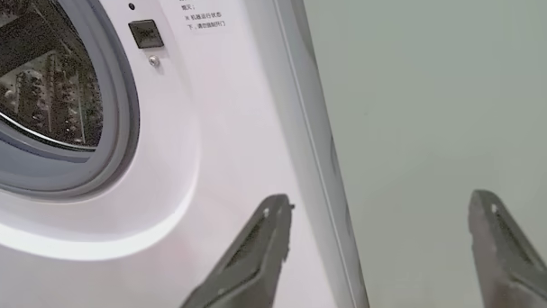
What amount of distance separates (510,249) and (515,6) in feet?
0.80

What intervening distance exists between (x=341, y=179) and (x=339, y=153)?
0.097 ft

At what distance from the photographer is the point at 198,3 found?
0.33 meters

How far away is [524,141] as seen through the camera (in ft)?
1.03

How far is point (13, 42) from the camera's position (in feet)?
2.09

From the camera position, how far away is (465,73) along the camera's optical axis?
0.974 feet

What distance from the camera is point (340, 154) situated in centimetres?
37.6

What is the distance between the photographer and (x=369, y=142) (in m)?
0.36

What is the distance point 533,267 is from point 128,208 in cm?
50.7

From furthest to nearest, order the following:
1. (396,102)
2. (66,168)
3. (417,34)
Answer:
(66,168), (396,102), (417,34)

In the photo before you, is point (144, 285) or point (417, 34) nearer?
point (417, 34)

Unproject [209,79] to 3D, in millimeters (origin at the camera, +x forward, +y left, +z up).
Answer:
(364, 49, 58)

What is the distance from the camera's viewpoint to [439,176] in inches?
14.12

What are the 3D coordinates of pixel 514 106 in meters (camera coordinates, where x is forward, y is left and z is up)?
(0.300, -0.180, 0.035)

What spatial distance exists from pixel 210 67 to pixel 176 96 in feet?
0.22

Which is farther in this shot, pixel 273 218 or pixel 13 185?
pixel 13 185

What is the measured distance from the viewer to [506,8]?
261 millimetres

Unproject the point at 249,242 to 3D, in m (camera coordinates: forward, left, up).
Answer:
(0.091, 0.004, -0.018)

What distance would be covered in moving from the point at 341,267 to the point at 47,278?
1.302 ft

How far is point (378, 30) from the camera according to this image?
11.77 inches

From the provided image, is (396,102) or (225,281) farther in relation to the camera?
(396,102)

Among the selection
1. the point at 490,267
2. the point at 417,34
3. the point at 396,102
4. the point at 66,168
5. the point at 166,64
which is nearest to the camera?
the point at 490,267

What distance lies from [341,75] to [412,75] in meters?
0.05
